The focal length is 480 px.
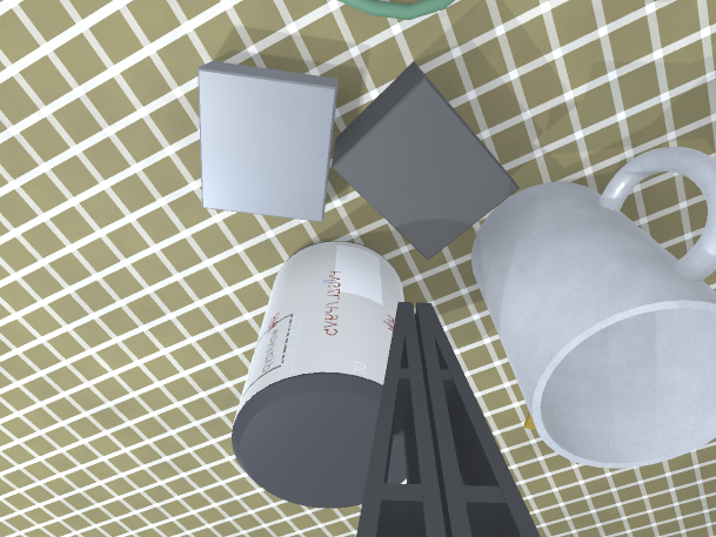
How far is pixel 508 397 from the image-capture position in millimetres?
318

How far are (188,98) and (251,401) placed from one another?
0.465ft

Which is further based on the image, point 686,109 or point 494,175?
point 686,109

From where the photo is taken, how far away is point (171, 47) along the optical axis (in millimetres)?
211

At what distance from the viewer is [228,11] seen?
20.4 cm

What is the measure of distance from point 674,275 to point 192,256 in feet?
0.74

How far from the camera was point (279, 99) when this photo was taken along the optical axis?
0.653 ft

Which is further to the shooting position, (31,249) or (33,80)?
(31,249)

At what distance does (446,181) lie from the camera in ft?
0.64

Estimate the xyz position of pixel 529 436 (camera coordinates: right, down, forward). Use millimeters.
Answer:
(121, 118, 337)

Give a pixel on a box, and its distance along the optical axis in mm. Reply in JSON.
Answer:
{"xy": [420, 163], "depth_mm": 191}

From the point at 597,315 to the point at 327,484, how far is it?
4.72 inches

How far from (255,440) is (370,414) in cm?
4.4

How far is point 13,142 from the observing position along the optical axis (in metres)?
0.23

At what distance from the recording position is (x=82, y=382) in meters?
0.31

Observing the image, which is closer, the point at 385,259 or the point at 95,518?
the point at 385,259

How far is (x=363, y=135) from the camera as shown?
186mm

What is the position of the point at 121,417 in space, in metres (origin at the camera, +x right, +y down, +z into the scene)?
(-0.160, 0.101, 0.328)

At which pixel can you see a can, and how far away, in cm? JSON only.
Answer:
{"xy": [320, 377], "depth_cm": 16.6}

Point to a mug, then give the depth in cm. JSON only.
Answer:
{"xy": [600, 277], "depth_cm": 16.9}
